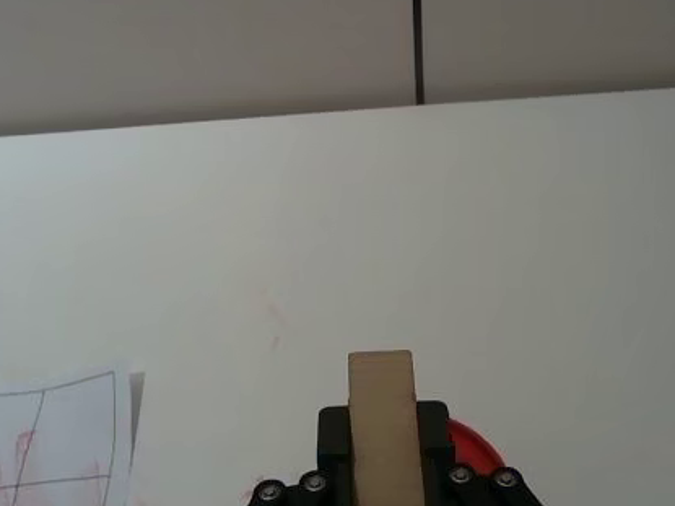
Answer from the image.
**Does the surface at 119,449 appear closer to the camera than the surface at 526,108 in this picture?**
yes

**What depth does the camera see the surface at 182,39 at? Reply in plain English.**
The distance between the lens and the surface at 182,39 is 35.1 cm.

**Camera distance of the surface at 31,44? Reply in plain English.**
The camera's distance to the surface at 31,44 comes out to 35.7 cm.

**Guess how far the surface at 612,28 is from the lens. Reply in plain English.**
The surface at 612,28 is at a depth of 33.4 cm.

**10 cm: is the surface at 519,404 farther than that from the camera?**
yes

